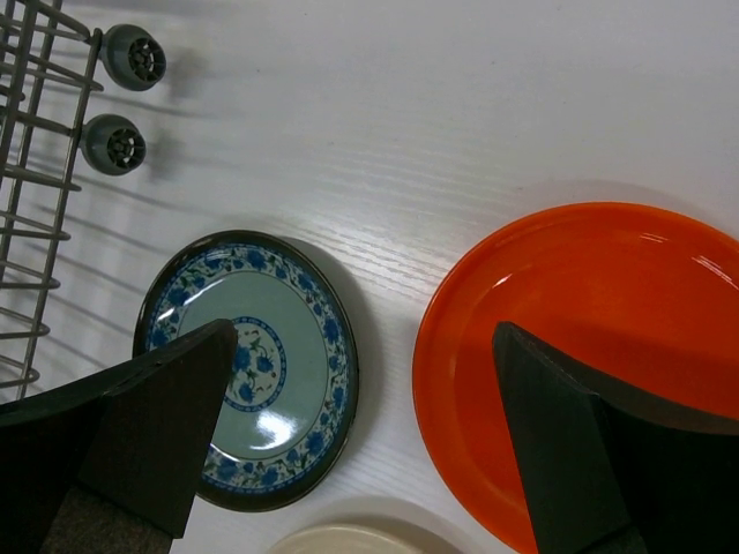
Could you tell me how far apart the orange plate at x=589, y=346 and the blue-and-white plate at x=248, y=364 really are (m)? Tell me briefly. Answer: 0.177 m or so.
Using depth, how far is the point at x=131, y=322 from the point at x=364, y=167 (m)? Tell me briefly. Answer: ~0.188 m
Between the point at x=542, y=156 and the point at x=605, y=314, what's the distance (m)? Tell me briefly. Answer: Straight line: 0.075 m.
Which object lies further away from the lens, the blue-and-white plate at x=248, y=364 or the orange plate at x=589, y=346? Answer in a sentence. Answer: My answer is the blue-and-white plate.
How far is the point at x=364, y=167 from me, looking through this camera (m)? Answer in a sentence. Answer: The depth is 0.237 m.
I'd like the distance from the camera to the point at x=605, y=314. (Unit: m) Tell me briefly. Answer: Somewhere near 0.189 m.
Give the depth of the point at x=131, y=322 relative to the camera. (Unit: m) Tell me briefly. Answer: Approximately 0.296 m.
